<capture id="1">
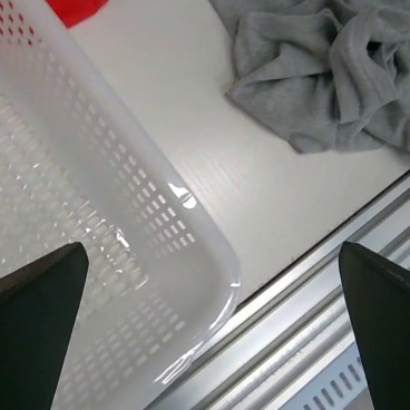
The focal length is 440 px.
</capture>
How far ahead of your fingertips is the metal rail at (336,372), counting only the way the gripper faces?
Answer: 46 millimetres.
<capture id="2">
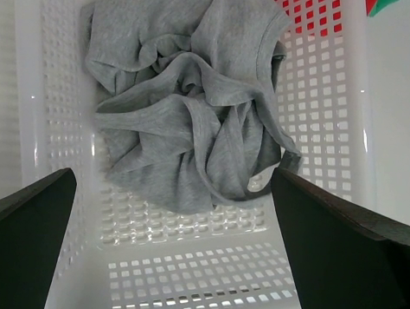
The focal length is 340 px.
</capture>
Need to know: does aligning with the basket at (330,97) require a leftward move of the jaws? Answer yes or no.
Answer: No.
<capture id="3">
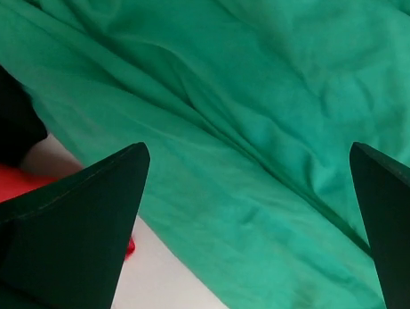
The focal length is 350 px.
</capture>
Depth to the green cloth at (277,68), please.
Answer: 199 millimetres.
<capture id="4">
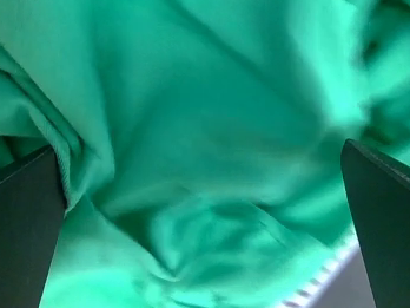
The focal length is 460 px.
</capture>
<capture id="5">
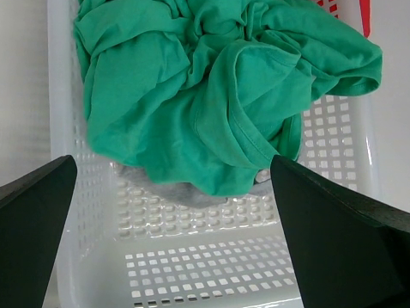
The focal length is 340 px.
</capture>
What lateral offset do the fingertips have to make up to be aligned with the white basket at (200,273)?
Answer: Right: 22 millimetres.
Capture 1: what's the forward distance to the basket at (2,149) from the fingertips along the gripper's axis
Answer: 166 millimetres.
